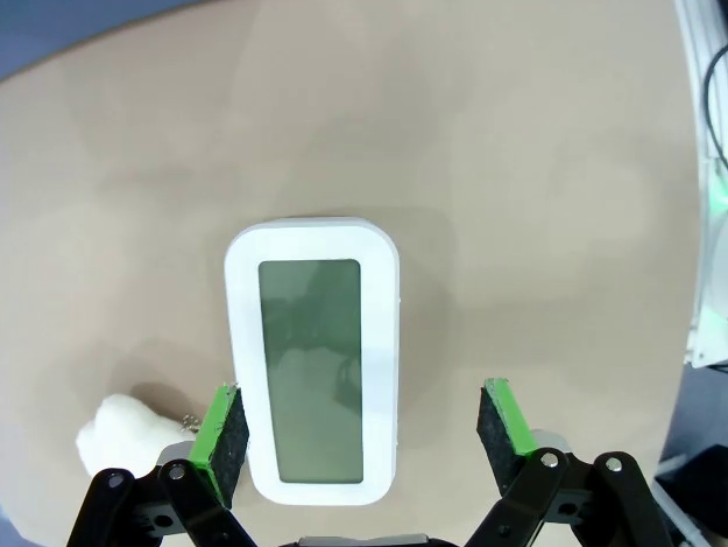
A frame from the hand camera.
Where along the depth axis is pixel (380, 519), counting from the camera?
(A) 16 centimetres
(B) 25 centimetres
B
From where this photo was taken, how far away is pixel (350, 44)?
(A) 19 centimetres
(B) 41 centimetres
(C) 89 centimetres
A
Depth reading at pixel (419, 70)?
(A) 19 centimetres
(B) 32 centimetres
A
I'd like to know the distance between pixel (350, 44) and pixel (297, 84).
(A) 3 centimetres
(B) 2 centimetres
A
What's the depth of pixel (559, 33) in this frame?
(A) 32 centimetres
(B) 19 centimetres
B
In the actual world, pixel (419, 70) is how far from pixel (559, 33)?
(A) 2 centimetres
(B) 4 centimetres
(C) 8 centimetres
C
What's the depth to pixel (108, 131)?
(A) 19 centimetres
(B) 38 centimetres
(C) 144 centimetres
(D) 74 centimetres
A
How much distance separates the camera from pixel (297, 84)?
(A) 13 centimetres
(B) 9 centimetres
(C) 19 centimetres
C
